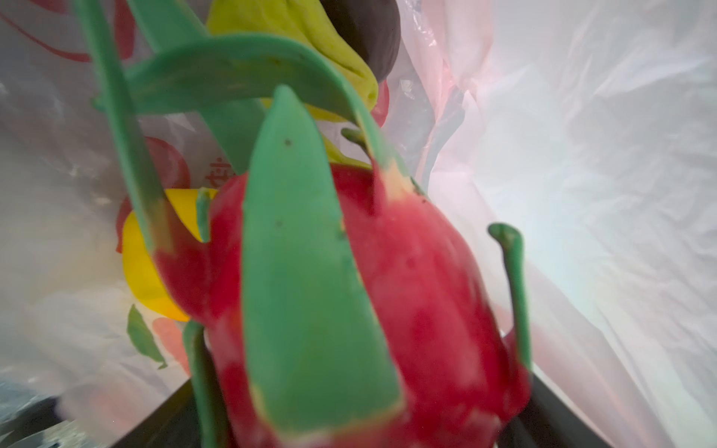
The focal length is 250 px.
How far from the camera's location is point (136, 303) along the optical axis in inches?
6.00

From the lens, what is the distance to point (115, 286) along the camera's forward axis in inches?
5.60

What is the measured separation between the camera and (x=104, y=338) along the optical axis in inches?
5.81

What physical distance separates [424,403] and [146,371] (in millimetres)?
203

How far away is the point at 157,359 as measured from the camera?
0.550ft

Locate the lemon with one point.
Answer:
(144, 271)

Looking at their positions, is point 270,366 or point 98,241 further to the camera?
point 98,241

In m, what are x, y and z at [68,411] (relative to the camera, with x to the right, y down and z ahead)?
(-0.166, 0.103, 0.141)

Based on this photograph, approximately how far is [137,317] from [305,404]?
0.550 ft

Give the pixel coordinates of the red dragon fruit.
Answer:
(408, 291)

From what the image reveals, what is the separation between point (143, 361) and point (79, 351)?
34 millimetres

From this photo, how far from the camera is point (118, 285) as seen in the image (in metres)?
0.14

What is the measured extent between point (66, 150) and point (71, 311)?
3.20 inches

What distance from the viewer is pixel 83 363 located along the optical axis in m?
0.14

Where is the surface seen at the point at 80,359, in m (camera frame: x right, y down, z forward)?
(-0.162, 0.076, 0.143)

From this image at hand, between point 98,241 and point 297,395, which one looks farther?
point 98,241

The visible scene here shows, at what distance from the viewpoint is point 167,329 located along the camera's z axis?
0.17m

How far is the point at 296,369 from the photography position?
51 mm

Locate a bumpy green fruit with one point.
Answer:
[310, 46]
